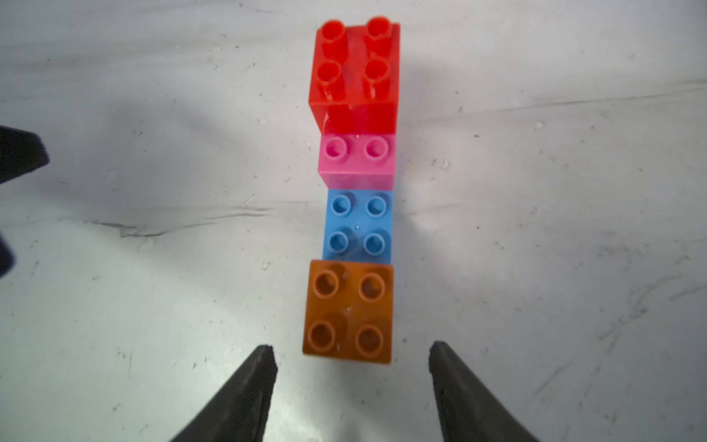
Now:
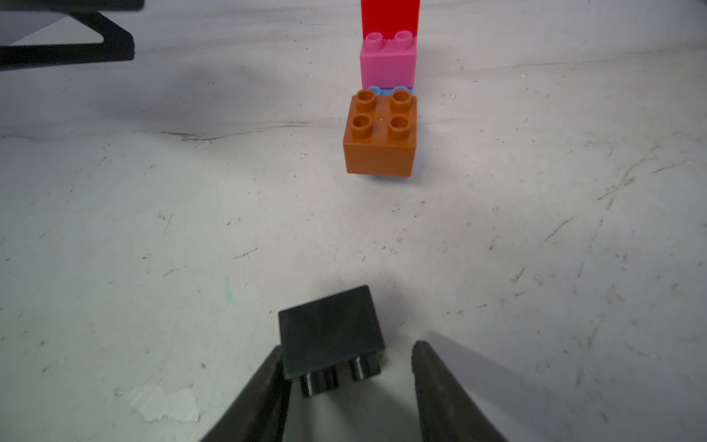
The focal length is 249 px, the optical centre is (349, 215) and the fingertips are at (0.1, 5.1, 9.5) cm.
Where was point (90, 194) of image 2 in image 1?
[33, 320]
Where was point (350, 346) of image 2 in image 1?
out of view
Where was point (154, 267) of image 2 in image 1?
[127, 421]
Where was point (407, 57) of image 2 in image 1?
[381, 177]
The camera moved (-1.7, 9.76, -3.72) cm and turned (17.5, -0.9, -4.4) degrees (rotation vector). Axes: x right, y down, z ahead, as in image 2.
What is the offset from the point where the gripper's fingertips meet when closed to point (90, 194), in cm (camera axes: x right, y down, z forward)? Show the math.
Same point in image 1: (33, 320)
Lens distortion: small
With the camera's turn undone = (33, 320) rotated by (-17.5, 0.9, 4.4) degrees = (-25, 391)
Disparity in y = 391 - 194 = 197 px
Pixels from centre = 391 - 215 = 176 px
Depth = (focal length * move down - pixels from centre * move ahead) / disparity = (249 * 9.76 - 176 * (-3.72)) / 197 = (2430.24 - (-654.72)) / 197 = 3084.96 / 197 = 15.7 cm
Right of the camera = (x - centre x) * depth / focal length = (90 - 349) * 15.7 / 249 = -16.3 cm
Down from the camera = (y - centre y) * depth / focal length = (194 - 215) * 15.7 / 249 = -1.3 cm
From the fingertips = (right, down, depth) - fingertips = (-16.3, -1.3, 15.7) - (0.1, 5.1, 9.5) = (-16.4, -6.4, 6.2) cm
Is that point where the fingertips would close? no
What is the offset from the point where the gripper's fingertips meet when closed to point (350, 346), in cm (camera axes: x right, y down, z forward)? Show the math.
Same point in image 1: out of view, so can't triangulate
Depth by eye: about 7.9 cm
Right of the camera: about 0.1 cm
Down from the camera: about 3.9 cm
From the fingertips = (right, down, depth) - fingertips = (0.1, 3.9, 7.9) - (0.1, 5.1, 9.5) = (0.0, -1.2, -1.6) cm
Is that point where the fingertips would close? maybe
